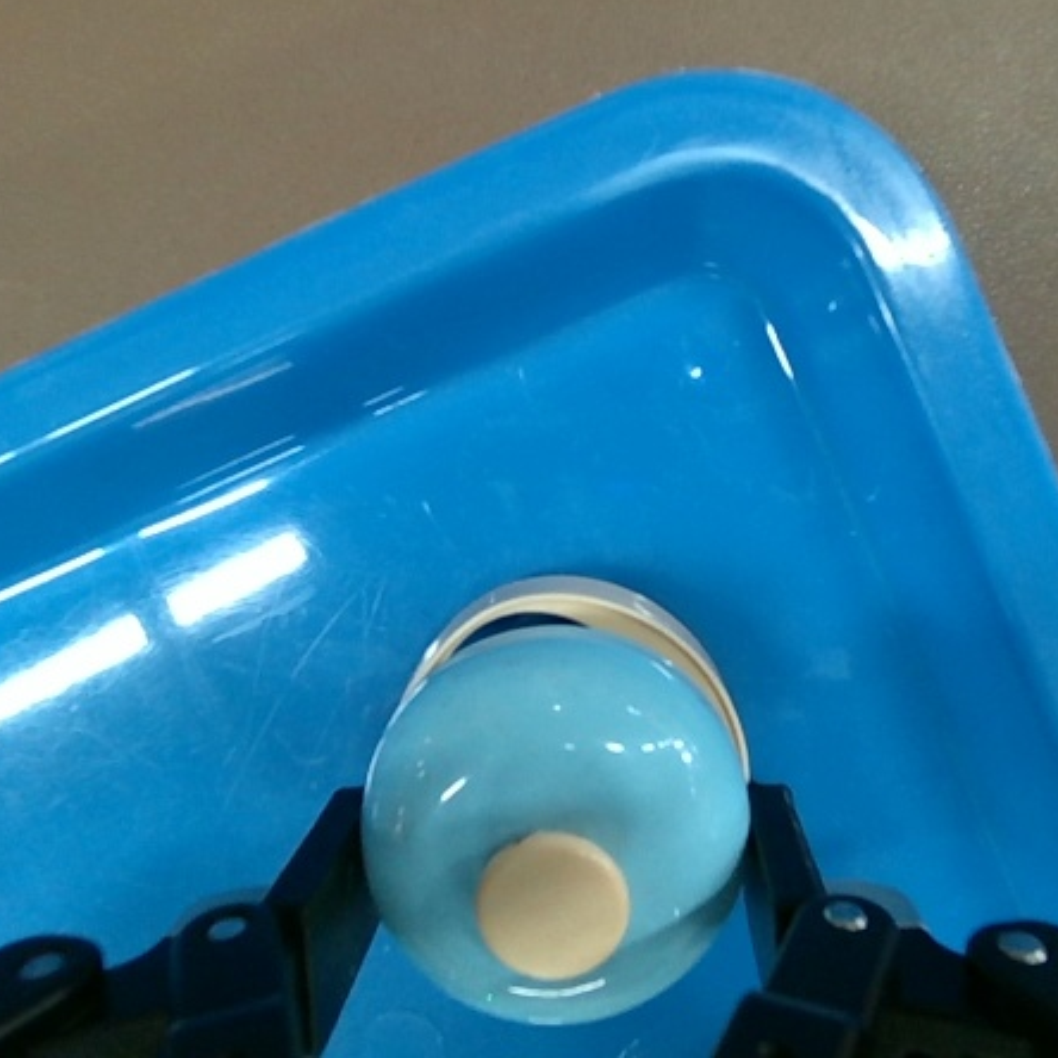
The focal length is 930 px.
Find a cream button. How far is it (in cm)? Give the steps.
Location: (554, 897)
Opposite edges: (484, 940), (621, 871)
Size in the image = √((621 − 484)² + (940 − 871)²) = 153 px
Actual size ≈ 1.9 cm
Depth = focal length × actual size / size in the image = 930 × 1.9 / 153 = 11.5 cm
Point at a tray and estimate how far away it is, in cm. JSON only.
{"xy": [670, 349], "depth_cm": 16.0}
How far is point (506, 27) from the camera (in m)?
0.161
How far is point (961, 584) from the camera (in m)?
0.139
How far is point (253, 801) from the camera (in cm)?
16.7
